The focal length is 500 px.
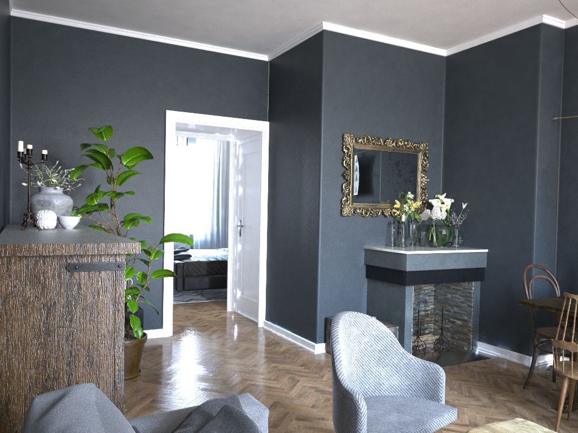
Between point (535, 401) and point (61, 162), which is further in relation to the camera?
point (61, 162)

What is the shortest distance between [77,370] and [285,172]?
367cm

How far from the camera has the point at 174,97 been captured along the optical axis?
5.05 m

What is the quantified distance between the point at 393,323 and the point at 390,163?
1.55 meters

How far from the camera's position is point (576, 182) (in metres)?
4.30

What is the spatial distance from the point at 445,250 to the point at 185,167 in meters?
6.43

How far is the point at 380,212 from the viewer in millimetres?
4853

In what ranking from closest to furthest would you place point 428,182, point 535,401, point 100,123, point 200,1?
point 535,401 → point 200,1 → point 100,123 → point 428,182

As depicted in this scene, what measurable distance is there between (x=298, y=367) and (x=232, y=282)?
241 centimetres

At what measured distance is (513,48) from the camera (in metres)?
4.51

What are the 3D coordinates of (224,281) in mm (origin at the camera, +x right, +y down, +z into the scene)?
(-930, 823, 7206)

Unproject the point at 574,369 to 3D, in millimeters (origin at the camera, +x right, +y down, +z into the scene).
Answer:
(1723, 873, 3021)

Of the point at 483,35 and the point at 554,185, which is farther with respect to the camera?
the point at 483,35

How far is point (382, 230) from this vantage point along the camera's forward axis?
4919 mm

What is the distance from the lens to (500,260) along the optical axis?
4613mm

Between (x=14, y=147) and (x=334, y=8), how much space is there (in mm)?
3021

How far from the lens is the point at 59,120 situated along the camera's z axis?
4563 mm

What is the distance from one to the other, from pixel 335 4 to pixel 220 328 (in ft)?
11.3

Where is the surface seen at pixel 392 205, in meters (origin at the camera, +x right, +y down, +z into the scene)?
(1.01, -0.19, 4.92)

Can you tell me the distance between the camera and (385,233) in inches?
194

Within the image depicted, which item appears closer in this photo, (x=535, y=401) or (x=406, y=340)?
(x=535, y=401)

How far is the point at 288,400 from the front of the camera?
3.41 meters

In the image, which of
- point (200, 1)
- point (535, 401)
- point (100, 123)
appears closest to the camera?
point (535, 401)
